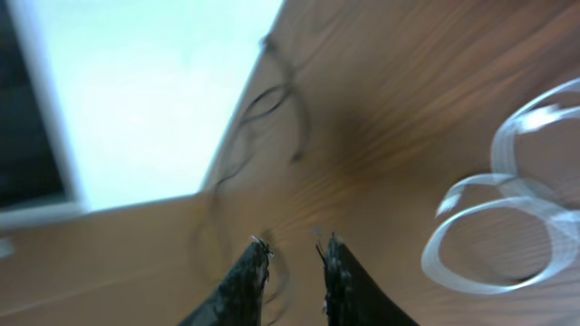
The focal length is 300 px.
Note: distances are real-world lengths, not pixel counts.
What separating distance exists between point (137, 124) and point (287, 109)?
13.87 inches

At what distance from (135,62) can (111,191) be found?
510mm

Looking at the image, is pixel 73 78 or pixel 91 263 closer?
pixel 73 78

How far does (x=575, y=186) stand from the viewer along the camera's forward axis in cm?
22.2

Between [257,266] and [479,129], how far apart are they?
27.5cm

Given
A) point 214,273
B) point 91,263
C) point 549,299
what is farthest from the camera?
point 214,273

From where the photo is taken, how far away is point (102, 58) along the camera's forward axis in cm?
48.1

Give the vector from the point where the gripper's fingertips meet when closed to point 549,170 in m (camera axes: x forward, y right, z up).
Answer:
(0.138, 0.210, 0.027)

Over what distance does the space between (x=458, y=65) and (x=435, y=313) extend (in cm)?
27.0

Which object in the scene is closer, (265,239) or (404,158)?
(404,158)

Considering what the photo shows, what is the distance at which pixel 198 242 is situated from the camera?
1.012 metres

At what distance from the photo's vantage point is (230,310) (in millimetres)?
57

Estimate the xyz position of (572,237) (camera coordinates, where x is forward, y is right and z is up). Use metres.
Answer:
(0.227, 0.222, -0.059)

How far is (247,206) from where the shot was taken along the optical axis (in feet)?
2.380

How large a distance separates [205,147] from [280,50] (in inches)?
15.98

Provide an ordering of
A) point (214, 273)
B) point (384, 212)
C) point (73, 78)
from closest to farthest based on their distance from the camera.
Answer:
point (384, 212)
point (73, 78)
point (214, 273)

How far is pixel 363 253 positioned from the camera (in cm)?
41.4

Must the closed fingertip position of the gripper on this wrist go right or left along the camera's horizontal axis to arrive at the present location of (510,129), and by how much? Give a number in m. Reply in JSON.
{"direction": "right", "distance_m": 0.194}

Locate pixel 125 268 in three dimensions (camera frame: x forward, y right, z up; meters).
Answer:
(0.880, -0.487, -0.323)

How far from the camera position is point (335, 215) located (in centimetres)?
45.5

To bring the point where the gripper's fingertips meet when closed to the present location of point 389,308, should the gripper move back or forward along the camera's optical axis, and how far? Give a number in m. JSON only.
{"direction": "back", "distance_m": 0.038}

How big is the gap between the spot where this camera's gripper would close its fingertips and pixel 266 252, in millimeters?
598

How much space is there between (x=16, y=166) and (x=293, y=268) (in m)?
0.718

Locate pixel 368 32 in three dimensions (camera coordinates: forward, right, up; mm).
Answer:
(366, 102, 162)

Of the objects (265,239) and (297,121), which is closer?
(297,121)

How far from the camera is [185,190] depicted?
3.403ft

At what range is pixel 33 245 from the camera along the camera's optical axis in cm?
81.5
